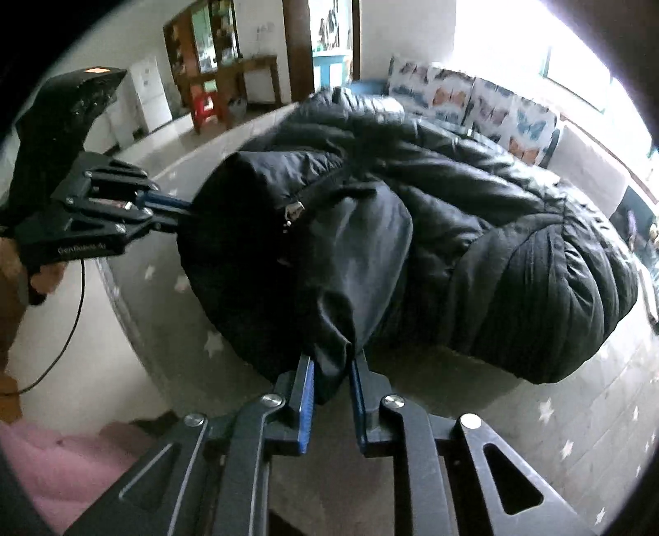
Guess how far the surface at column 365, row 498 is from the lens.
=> ~0.140 m.
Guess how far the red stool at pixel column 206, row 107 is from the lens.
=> ~2.082 m.
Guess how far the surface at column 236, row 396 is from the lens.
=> ~0.196 m.
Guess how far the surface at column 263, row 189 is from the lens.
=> ~0.160 m.
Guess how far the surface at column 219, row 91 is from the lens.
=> ~1.808 m.
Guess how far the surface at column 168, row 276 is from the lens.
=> ~0.273 m.
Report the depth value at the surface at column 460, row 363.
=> ~0.205 m.
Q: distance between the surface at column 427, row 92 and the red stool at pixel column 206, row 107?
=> ~2.393 m.
